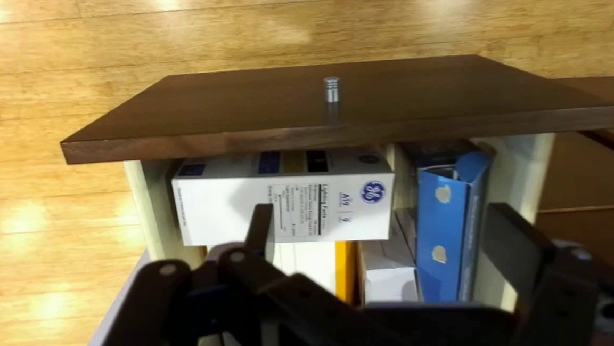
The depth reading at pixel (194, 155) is 25 centimeters.
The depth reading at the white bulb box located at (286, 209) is 31 centimeters.
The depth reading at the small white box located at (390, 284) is 38 centimeters.
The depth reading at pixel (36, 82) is 116 centimeters.
